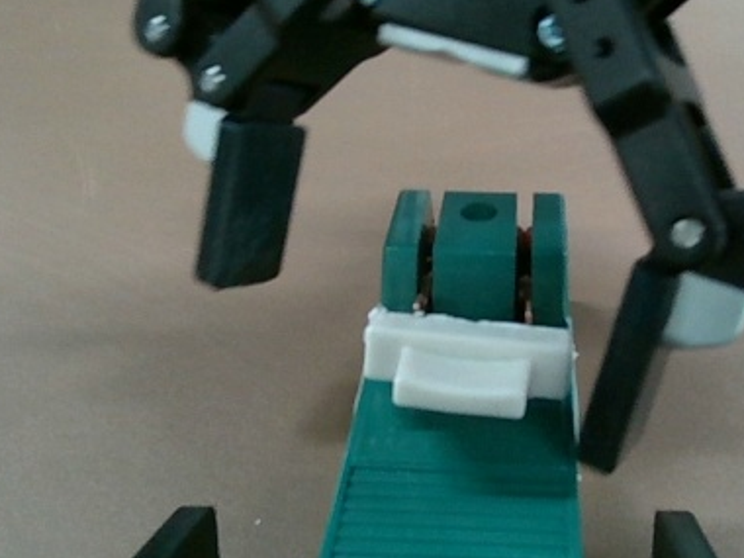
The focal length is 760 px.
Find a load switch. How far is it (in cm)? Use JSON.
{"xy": [459, 519], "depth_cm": 12.6}
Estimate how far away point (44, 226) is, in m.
0.266
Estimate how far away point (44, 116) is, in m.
0.348
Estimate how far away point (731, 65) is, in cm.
39.7
